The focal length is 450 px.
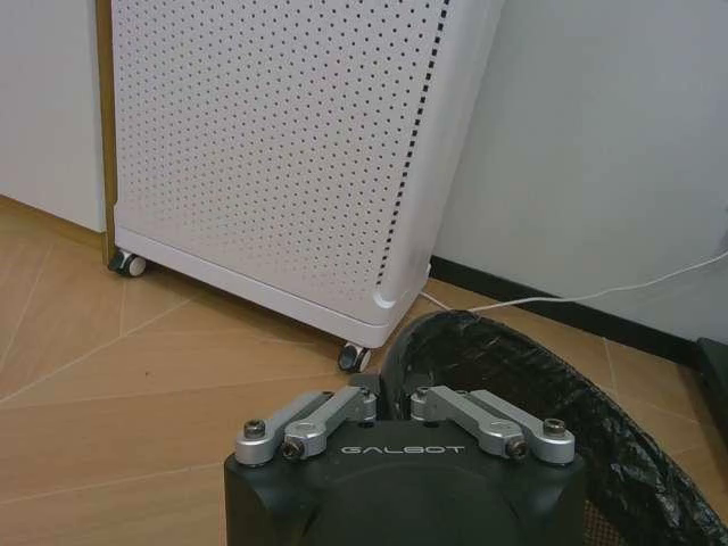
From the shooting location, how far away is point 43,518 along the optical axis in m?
0.44

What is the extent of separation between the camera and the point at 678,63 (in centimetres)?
84.6

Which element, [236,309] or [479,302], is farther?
[479,302]

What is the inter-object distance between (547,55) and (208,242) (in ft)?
2.54

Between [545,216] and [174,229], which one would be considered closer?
[174,229]

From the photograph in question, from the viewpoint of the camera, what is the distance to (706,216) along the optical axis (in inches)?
35.90

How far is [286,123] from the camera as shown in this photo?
0.64 m

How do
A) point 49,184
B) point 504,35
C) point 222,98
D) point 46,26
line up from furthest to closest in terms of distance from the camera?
point 504,35, point 49,184, point 46,26, point 222,98

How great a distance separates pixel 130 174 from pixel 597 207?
3.097ft

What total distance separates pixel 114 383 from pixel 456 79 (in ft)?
2.03

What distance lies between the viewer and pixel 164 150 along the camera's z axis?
73.7 centimetres

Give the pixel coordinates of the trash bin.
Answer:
[535,369]

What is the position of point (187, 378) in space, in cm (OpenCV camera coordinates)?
(-26.5, 14.5, 65.7)

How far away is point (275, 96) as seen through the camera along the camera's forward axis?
63.0 cm

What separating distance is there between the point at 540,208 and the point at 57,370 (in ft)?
3.17

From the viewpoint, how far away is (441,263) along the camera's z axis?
45.33 inches

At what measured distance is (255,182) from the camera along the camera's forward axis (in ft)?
2.27

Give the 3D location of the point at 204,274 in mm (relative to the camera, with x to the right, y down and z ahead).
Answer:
(-289, -9, 793)
